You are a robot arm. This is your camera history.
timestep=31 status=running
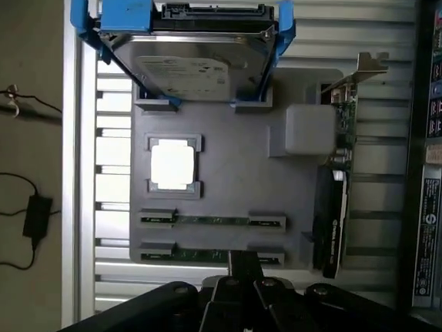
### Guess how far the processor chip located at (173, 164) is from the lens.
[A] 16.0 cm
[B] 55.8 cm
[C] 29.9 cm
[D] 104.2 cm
C

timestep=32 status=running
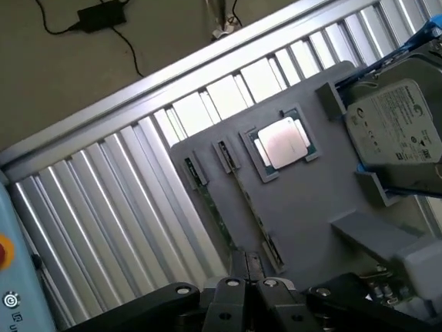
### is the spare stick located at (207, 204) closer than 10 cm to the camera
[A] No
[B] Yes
A

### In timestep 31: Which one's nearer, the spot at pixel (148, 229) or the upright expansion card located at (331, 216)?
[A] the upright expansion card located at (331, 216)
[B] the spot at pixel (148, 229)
A

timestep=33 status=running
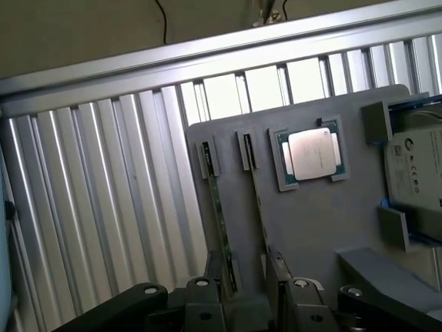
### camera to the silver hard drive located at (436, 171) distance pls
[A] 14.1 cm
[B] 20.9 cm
B

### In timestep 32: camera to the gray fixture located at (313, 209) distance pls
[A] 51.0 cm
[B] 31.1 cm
B

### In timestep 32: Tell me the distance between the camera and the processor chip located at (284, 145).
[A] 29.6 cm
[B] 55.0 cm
A

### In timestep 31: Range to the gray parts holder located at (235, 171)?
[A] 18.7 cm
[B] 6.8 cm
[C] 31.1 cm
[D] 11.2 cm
C

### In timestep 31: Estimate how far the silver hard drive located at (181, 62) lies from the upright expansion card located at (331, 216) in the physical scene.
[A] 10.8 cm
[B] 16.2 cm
B

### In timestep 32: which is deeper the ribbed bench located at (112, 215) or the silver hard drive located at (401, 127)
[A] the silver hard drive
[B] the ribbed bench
B

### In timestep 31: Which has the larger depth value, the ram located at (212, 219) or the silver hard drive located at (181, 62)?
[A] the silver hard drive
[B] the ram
B

